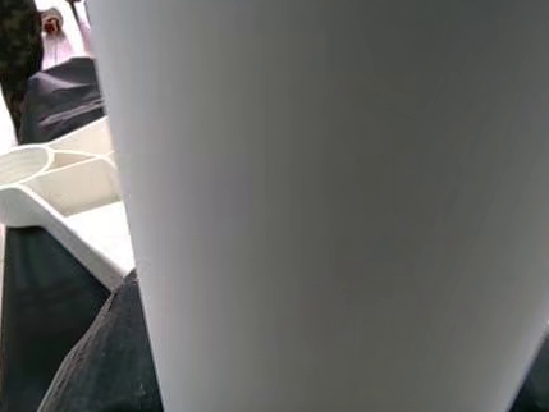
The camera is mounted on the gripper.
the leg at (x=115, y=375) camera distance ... 0.06 meters.
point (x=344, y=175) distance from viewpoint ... 0.04 meters.
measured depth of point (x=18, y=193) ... 0.32 meters.
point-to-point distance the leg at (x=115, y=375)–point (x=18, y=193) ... 0.29 meters.
